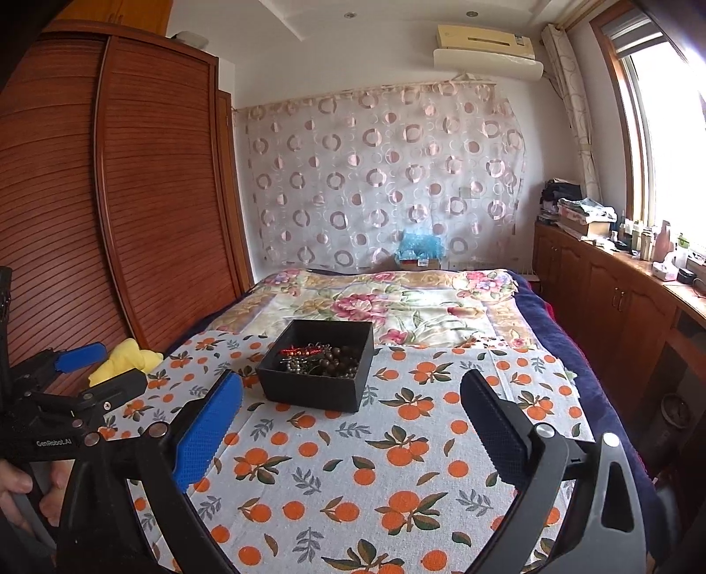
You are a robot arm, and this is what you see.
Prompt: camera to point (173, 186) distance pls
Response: 913 mm

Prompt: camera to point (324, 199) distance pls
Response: 2073 mm

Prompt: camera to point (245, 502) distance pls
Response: 176 mm

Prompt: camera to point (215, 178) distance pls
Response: 1180 mm

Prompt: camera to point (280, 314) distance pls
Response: 1162 mm

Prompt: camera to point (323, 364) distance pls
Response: 331 mm

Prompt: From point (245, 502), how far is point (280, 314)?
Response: 1016 mm

